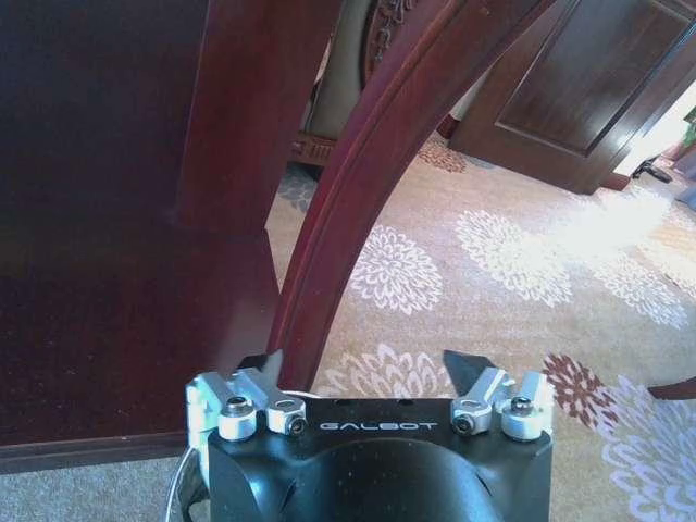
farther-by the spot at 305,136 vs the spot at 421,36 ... 807 millimetres
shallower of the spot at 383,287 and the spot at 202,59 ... the spot at 202,59
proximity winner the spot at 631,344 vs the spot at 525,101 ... the spot at 631,344
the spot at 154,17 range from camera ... 576 millimetres
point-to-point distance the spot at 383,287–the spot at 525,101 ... 1244 millimetres
